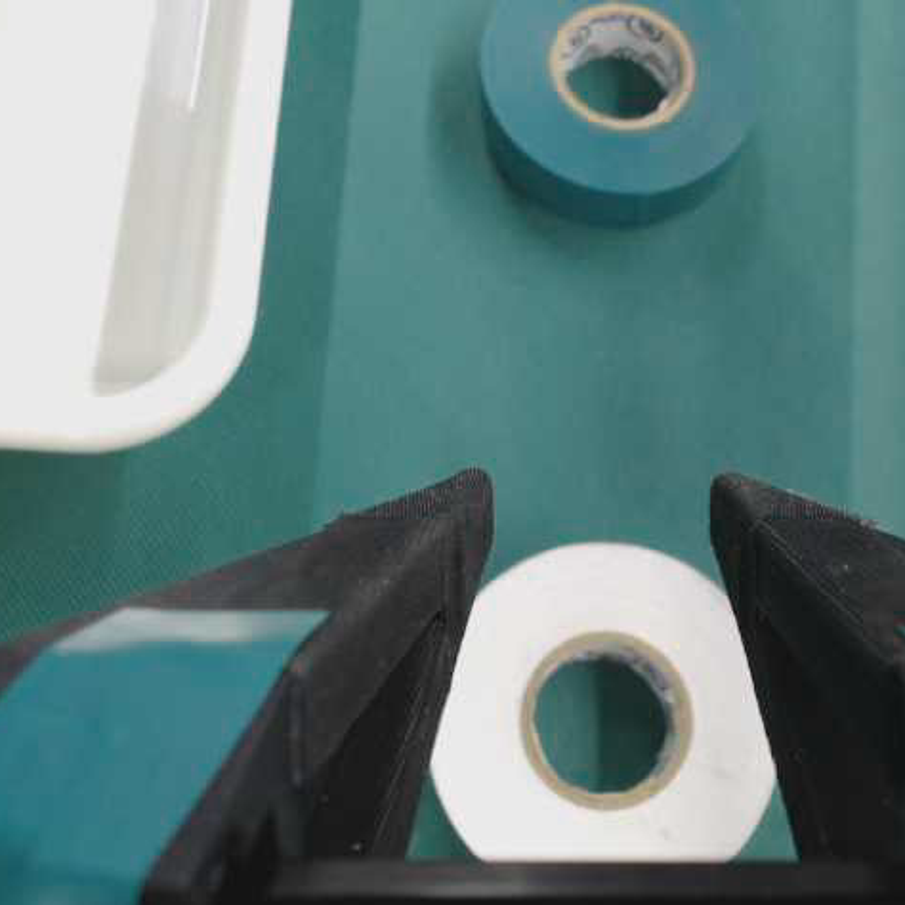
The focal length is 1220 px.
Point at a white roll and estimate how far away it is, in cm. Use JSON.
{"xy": [632, 606], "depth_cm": 26.7}
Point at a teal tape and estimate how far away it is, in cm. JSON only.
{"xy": [632, 172], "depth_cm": 30.1}
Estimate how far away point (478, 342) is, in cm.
30.1
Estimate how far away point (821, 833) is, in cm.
11.7
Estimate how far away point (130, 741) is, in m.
0.079
